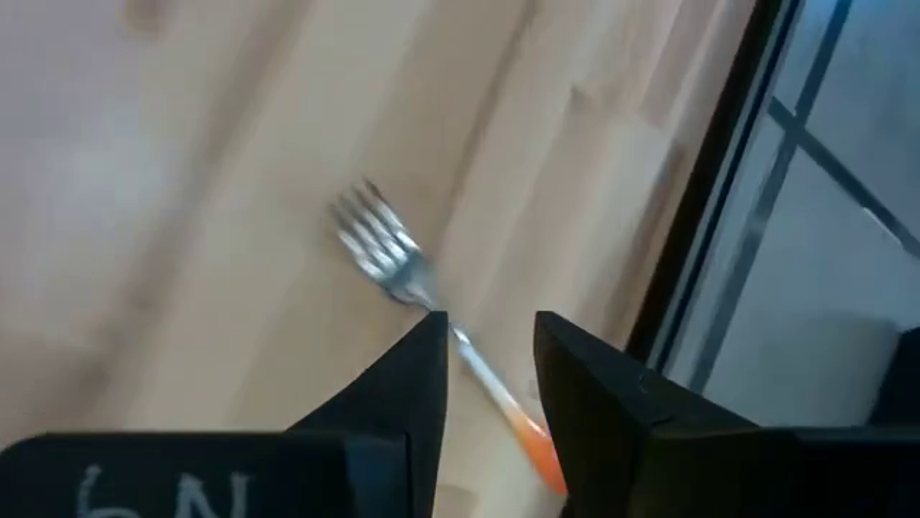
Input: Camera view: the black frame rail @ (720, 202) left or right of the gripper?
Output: right
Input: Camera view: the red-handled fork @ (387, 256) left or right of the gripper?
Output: left
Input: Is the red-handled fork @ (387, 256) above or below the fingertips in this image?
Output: above
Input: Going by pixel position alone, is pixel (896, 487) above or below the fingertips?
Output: below
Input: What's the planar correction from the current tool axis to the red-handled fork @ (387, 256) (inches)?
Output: 1.7 in to the left, 0.9 in down
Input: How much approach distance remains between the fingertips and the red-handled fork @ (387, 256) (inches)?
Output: 4.4 in
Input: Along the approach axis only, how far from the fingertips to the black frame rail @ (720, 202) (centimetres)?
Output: 19.3 cm
